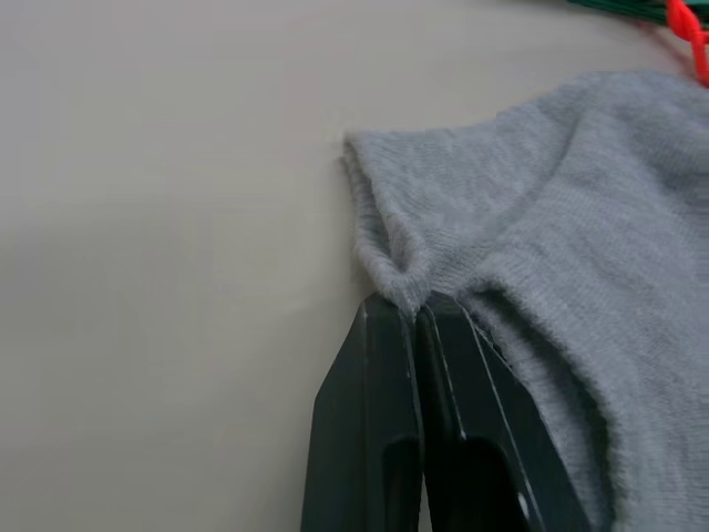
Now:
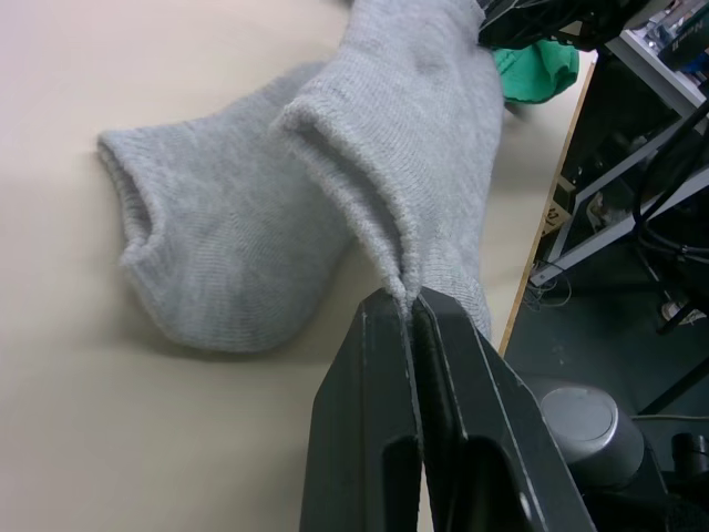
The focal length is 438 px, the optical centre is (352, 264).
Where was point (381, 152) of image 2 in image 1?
moved
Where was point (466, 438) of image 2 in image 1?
on the gripper
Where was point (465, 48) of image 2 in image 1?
out of view
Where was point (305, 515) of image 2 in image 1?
on the gripper
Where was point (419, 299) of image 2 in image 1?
on the gripper
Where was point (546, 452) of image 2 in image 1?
on the gripper
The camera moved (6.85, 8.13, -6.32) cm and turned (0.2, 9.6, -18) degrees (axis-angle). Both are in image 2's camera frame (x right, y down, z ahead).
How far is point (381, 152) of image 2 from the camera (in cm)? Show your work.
Match in image 1: it moved, so can't triangulate
Estimated depth ≈ 9.4 cm
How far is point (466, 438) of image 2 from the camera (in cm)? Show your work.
Match in image 1: it moves with the camera, so can't triangulate
Estimated depth ≈ 5.7 cm
